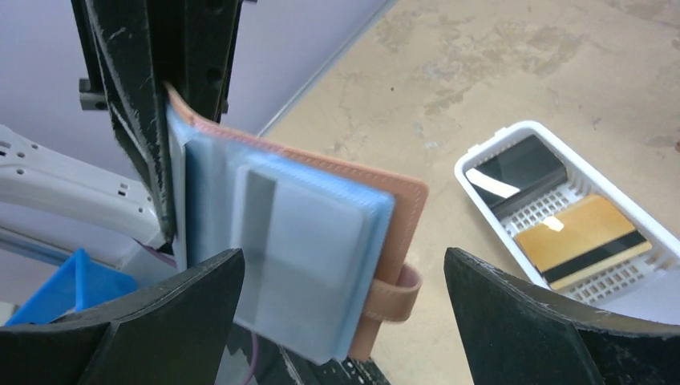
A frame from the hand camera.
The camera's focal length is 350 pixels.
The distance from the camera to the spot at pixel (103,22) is 5.5 in.
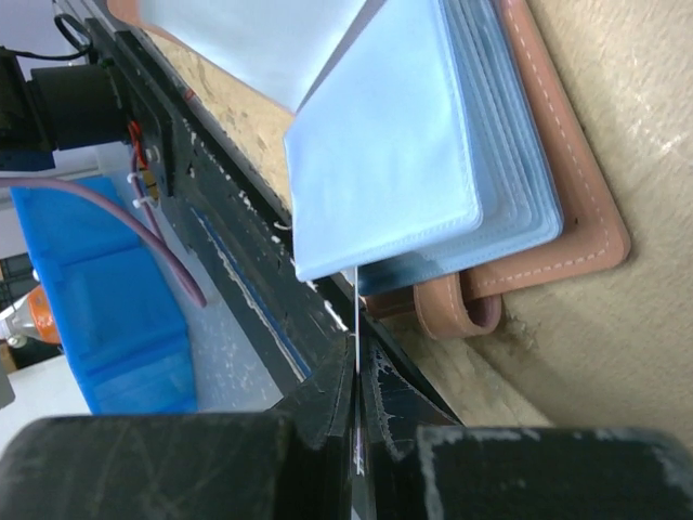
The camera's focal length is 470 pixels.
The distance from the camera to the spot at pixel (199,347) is 19.4 in.
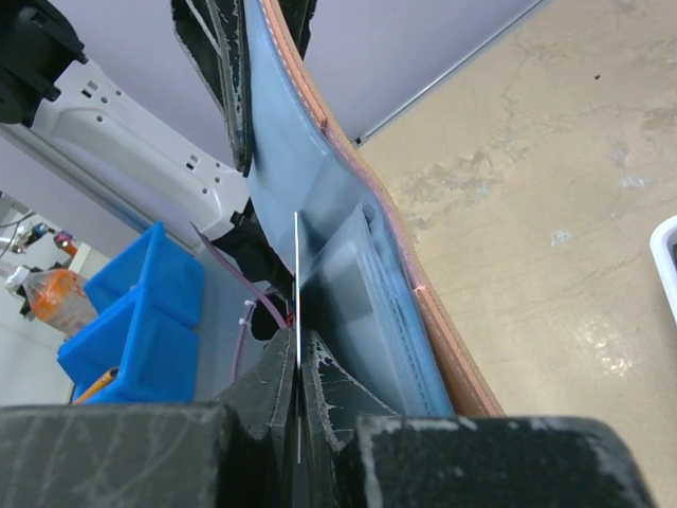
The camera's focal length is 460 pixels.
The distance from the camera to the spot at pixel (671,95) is 16.3 in.
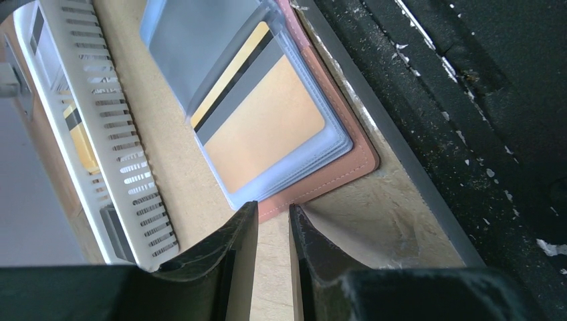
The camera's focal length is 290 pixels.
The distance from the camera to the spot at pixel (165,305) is 1.6 in.
